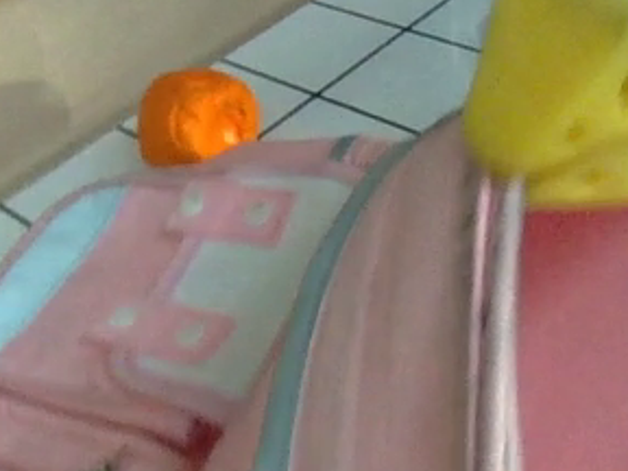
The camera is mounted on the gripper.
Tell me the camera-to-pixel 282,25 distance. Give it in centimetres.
69.0

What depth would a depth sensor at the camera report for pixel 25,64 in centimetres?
59.3

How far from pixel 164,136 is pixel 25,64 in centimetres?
14.5

